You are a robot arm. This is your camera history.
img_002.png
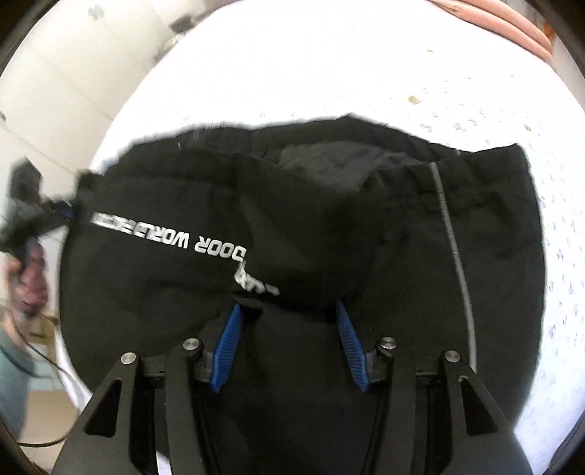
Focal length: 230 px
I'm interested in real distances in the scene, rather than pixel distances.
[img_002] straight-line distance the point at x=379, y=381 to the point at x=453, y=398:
2.9 cm
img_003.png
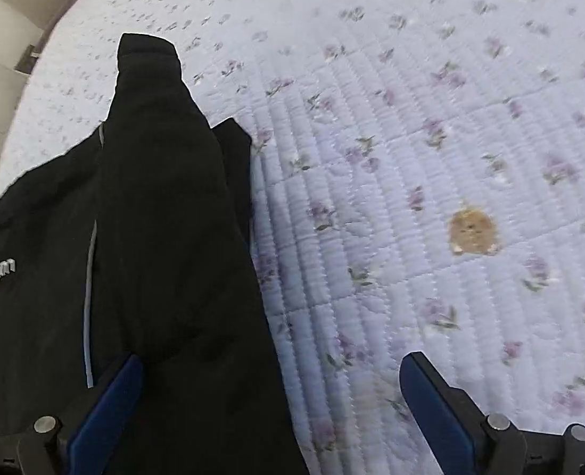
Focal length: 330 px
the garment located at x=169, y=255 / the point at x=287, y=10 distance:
24.6 cm
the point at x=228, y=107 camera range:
22.6 cm
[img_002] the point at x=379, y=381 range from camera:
6.3 cm
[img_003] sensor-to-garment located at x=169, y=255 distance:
11.9 cm
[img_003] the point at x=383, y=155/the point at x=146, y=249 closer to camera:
The point at x=146, y=249
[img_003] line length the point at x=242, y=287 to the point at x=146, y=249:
4.2 cm
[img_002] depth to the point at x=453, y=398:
4.1 cm
